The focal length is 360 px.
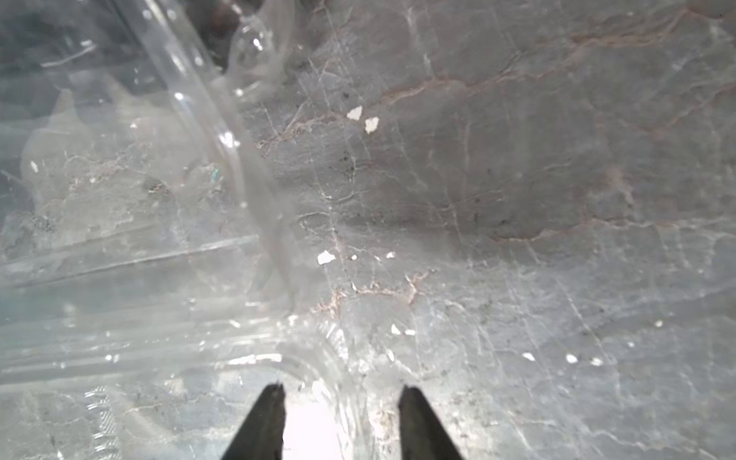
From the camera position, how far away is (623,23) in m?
0.112

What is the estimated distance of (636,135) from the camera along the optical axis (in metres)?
0.117

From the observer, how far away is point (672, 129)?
0.377 feet

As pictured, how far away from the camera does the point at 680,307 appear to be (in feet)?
0.407

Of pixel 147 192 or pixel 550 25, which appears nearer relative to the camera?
pixel 550 25

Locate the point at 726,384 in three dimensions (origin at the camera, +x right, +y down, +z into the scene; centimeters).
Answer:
(11.3, 4.5, 12.6)

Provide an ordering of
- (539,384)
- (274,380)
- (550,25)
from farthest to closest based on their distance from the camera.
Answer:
(274,380) > (539,384) > (550,25)

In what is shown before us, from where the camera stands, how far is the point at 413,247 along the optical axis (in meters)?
0.136

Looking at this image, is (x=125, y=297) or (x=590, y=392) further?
(x=125, y=297)

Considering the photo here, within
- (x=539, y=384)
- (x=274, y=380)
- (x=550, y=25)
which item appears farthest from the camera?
(x=274, y=380)

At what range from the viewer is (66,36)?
5.75 inches

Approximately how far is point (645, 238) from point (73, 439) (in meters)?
0.269

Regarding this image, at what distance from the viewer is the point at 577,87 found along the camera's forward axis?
117mm

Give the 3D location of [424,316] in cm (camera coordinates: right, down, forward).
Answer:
(2.1, 3.0, 14.0)

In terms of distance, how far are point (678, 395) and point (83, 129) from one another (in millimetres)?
250

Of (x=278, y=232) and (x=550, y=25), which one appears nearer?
(x=550, y=25)

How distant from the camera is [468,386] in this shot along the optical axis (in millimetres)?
142

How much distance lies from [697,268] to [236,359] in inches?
6.70

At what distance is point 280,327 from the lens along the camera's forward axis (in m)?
0.152

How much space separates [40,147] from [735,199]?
27.2 cm

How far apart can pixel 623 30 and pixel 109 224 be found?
21.1 centimetres

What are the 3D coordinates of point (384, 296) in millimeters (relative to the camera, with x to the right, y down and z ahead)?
(5, 23, 141)

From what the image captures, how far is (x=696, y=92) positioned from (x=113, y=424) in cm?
26.8
